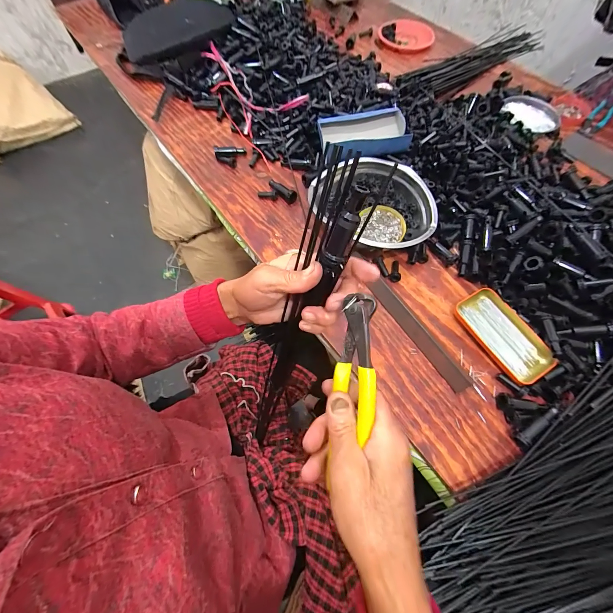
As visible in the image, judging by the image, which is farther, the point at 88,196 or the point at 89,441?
the point at 88,196

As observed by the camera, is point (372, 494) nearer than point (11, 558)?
No

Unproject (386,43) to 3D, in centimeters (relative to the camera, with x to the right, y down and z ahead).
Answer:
(24.7, -81.0, 86.8)

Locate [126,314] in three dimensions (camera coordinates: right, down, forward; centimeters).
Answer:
(-21.2, 0.9, 33.2)

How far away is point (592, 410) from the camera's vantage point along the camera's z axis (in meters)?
0.37

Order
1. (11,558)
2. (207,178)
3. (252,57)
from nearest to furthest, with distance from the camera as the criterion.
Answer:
(11,558) → (207,178) → (252,57)

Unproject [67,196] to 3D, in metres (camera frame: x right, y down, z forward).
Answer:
(-1.423, -0.657, 1.684)

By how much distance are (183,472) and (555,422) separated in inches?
17.75

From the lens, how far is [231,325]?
1.067ft

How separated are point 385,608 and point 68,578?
0.553 ft

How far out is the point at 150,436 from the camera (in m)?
0.25

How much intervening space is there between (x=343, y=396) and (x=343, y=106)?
634 millimetres

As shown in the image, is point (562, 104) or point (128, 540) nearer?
point (128, 540)

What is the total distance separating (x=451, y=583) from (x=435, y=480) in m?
0.10

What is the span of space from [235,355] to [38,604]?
0.49 m

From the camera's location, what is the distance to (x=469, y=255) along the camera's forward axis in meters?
0.49

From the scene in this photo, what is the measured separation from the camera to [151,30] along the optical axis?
0.72m

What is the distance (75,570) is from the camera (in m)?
0.14

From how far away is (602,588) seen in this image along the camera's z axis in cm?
29.5

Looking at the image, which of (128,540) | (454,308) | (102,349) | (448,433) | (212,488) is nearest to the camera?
(128,540)

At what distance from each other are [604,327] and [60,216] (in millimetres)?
2241

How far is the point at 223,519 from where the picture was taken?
26.3 cm

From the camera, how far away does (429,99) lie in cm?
61.7
